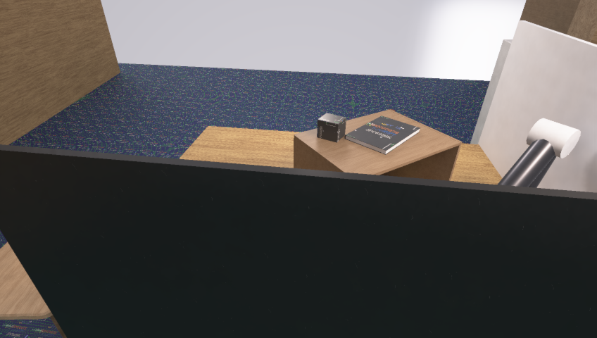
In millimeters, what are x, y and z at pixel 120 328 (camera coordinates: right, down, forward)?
(-485, 433, 901)

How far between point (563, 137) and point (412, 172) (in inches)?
17.36

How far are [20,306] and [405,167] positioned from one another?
1504mm

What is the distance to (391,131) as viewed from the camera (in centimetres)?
103.3

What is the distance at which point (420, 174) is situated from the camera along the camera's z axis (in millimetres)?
1172

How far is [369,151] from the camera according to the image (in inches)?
37.35

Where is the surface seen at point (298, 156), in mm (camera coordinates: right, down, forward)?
(1, -39, 1048)

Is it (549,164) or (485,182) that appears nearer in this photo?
(549,164)

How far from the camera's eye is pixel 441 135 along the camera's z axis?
1042 mm

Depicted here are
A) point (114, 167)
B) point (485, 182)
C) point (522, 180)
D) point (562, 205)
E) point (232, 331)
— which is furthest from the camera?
point (485, 182)

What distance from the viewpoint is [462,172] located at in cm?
146.4

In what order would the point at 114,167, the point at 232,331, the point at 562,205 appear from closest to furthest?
1. the point at 562,205
2. the point at 114,167
3. the point at 232,331

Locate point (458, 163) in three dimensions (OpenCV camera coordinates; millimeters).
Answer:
(737, -24, 1526)

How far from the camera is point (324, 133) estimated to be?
100.2 centimetres

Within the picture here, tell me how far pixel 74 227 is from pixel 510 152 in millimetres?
1524

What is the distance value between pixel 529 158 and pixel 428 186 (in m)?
0.610

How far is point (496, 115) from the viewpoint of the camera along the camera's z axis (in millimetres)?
1523

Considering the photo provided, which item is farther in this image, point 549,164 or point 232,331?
point 549,164

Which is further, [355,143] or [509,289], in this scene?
[355,143]

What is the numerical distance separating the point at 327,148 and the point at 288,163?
22.42 inches

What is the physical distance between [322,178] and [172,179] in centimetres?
27.3

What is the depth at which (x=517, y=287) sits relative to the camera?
62.3 centimetres

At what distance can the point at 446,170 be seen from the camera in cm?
107.2
